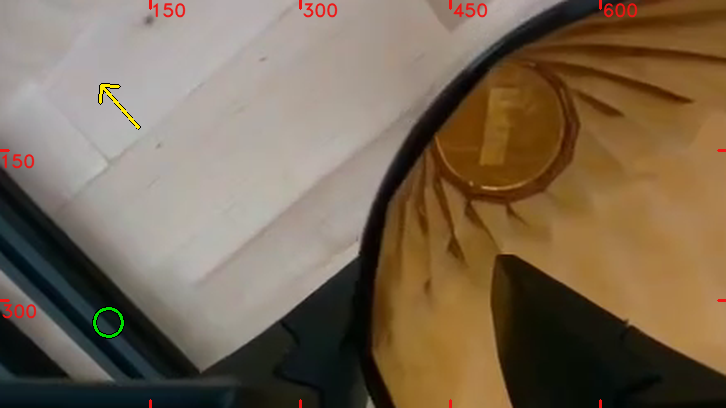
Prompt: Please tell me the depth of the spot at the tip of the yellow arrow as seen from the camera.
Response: 22.8 centimetres.

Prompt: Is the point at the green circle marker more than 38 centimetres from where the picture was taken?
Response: No.

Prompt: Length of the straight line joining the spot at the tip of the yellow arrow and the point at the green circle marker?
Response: 10.6 centimetres.

